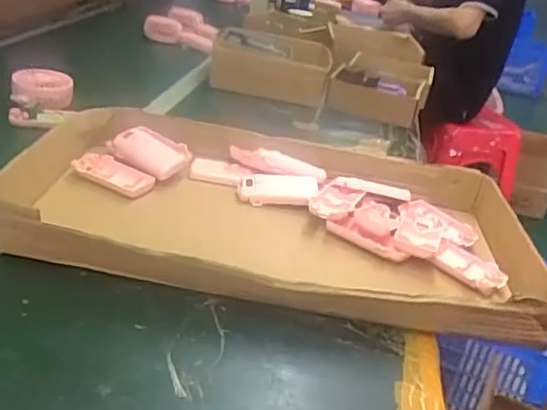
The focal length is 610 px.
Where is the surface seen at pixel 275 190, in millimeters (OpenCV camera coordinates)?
(2, -17, 726)

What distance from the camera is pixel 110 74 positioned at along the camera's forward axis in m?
1.407

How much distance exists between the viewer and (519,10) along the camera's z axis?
6.416ft

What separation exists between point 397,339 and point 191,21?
114.2 centimetres

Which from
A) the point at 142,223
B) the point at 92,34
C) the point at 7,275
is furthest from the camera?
the point at 92,34

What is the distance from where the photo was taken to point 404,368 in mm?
505

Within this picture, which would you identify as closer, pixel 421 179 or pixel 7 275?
pixel 7 275

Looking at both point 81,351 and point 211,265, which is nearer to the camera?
point 81,351

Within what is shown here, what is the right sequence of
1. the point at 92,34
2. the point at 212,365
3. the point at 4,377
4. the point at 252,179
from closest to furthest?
the point at 4,377
the point at 212,365
the point at 252,179
the point at 92,34

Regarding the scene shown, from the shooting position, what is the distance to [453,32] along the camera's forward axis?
177.3 cm

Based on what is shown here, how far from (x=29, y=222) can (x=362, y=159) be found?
45.1 centimetres

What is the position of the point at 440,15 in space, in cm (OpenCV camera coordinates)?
(47.9, -54.2, 177.3)

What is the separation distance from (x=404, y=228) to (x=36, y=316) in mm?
387

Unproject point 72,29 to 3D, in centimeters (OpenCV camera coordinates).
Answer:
(-42.8, -37.2, 128.8)

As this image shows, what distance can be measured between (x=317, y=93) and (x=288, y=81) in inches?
2.36

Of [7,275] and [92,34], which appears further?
[92,34]

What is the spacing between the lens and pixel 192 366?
1.524ft

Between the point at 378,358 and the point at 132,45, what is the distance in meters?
1.044

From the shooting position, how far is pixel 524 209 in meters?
2.566

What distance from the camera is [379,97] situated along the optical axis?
116.1 centimetres

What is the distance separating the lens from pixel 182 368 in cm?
45.9

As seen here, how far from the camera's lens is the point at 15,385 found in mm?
418

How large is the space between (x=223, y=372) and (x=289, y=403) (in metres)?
0.056
